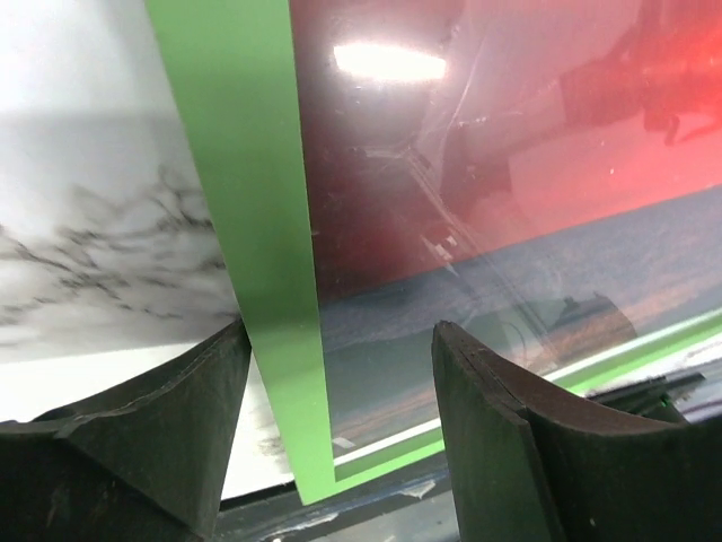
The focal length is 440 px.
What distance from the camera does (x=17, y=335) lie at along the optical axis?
0.383 feet

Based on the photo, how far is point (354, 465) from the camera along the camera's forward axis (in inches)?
10.13

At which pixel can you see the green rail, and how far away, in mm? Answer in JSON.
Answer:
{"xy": [243, 204], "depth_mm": 95}

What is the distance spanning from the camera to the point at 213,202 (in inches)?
3.62

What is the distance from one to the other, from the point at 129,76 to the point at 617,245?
0.620 feet

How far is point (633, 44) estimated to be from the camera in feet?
0.38

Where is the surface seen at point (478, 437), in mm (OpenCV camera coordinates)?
(25, 34, 94)

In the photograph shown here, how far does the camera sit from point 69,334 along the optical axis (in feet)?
0.40

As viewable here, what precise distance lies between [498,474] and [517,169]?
0.09 metres

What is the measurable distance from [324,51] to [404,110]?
0.03 m

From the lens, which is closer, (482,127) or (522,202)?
(482,127)

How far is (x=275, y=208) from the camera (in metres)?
0.10

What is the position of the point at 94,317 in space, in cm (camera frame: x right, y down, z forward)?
(-7.5, 1.2, 12.2)

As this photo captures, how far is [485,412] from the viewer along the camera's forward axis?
88 mm

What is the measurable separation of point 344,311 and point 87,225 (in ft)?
0.26

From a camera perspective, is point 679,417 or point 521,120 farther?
point 679,417

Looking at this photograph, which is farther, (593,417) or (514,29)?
(514,29)

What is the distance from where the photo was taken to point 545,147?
0.13 metres
